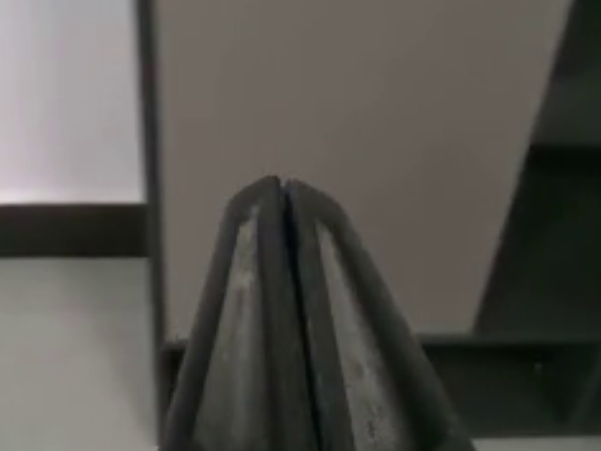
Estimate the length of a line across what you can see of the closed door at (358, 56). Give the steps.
Real size: about 17.8 cm
Opposite edges: (156, 56), (553, 56)
Size in pixels = 553 - 156 = 397 px
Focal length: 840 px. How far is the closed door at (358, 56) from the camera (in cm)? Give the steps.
Distance = focal length * real size / size in pixels = 840 * 17.8 / 397 = 37.7 cm
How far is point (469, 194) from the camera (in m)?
0.425
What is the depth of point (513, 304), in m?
0.510
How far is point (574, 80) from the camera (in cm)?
44.5
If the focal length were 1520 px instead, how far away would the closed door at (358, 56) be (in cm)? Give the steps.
Distance = focal length * real size / size in pixels = 1520 * 17.8 / 397 = 68.2 cm
